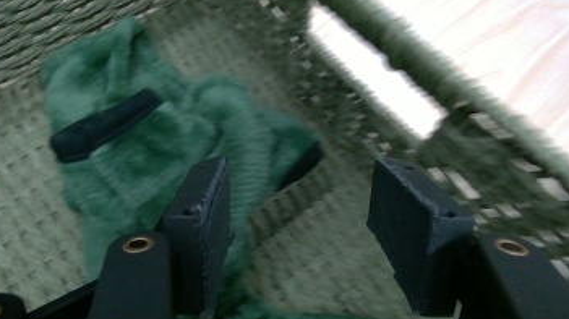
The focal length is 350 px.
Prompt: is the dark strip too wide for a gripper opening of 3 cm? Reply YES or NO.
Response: NO.

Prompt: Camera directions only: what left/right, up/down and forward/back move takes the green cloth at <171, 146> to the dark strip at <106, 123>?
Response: Left 2.8 cm; up 1.0 cm; back 0.6 cm.

